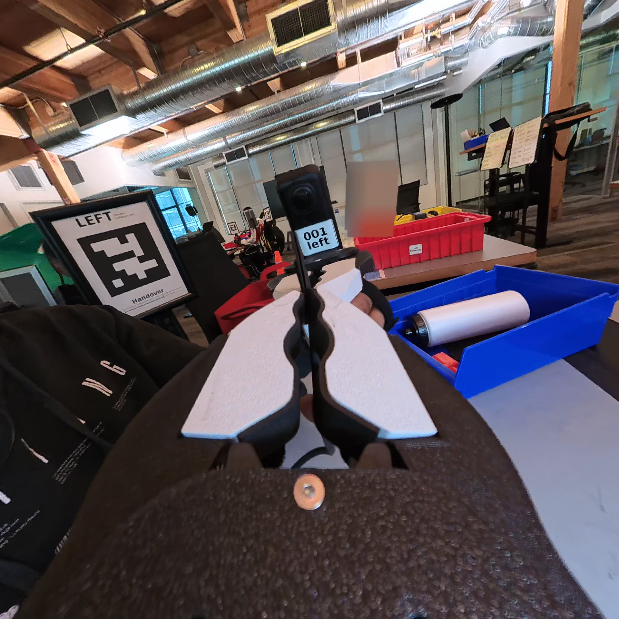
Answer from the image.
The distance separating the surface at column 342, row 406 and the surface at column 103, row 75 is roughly 5.52m.
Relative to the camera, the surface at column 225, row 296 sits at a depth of 1.17m.
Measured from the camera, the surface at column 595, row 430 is 0.31m away.
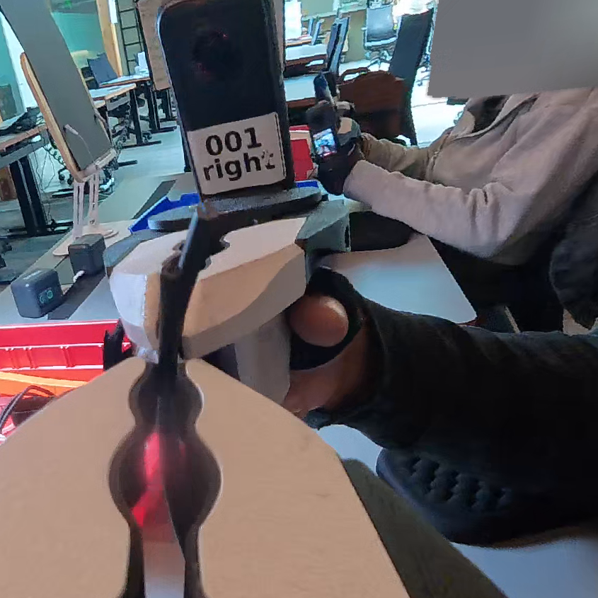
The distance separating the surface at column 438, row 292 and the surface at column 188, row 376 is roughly 0.76m.
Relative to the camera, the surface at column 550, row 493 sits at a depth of 0.40m.
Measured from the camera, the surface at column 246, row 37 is 0.24m away.
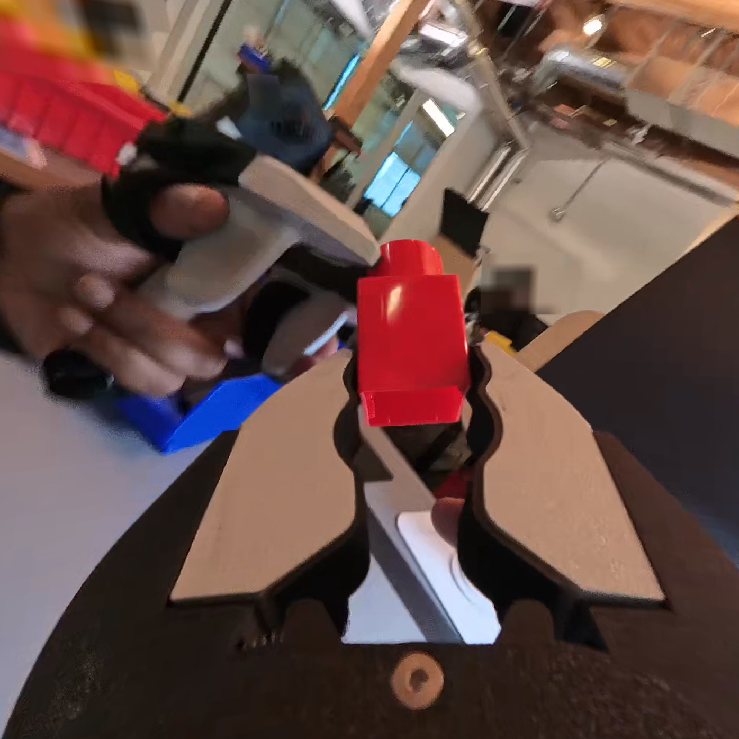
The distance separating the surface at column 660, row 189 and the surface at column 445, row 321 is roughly 5.30m.
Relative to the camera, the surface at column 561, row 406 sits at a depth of 0.09m.
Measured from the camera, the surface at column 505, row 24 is 4.14m away.
